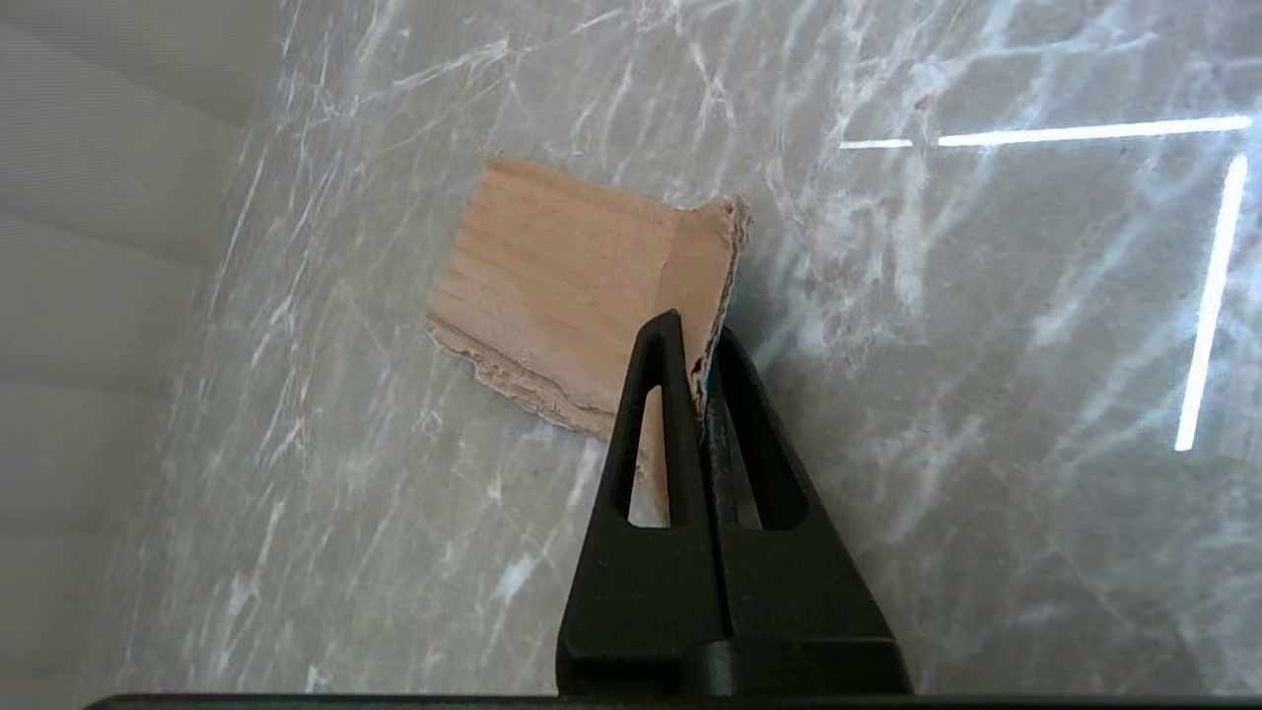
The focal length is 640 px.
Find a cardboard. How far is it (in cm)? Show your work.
Location: (580, 257)
Opposite edges: (550, 420), (609, 189)
Size in pixels = sqrt((609 - 550)^2 + (420 - 189)^2) = 238 px
Physical size: about 5.8 cm
Depth = focal length * physical size / size in pixels = 640 * 5.8 / 238 = 15.6 cm
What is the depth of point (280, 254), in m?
0.28
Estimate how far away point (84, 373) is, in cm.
30.4
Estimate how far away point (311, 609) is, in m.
0.20
